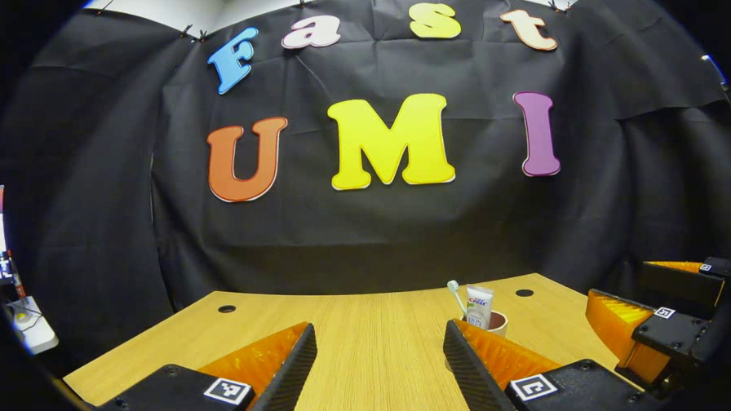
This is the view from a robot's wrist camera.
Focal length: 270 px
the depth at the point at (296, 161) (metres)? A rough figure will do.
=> Roughly 0.59 m
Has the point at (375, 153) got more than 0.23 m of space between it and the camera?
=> Yes
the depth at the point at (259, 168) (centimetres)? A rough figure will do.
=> Roughly 60 cm
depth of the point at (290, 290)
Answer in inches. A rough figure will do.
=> Roughly 23 in
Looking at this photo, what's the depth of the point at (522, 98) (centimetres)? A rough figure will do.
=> Roughly 57 cm
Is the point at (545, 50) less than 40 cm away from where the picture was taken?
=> No
